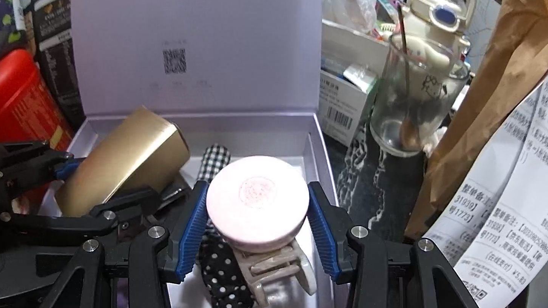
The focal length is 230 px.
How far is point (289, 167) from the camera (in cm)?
11.5
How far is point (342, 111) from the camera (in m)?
0.21
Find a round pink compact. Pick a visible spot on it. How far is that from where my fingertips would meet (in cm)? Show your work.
Where the fingertips would meet: pixel (260, 188), depth ≈ 12.9 cm
Round pink compact: pixel (257, 200), depth ≈ 10.5 cm
Ahead = object depth - fingertip depth = 10.5 - 12.9 = -2.4 cm
Right of the fingertips ≈ -0.1 cm
Down from the fingertips ≈ -0.1 cm
Distance = sqrt(ahead^2 + right^2 + down^2) = sqrt((-2.4)^2 + (-0.1)^2 + (-0.1)^2) = 2.4 cm
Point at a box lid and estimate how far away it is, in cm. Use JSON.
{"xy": [196, 8], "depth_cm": 15.2}
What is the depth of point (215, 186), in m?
0.11
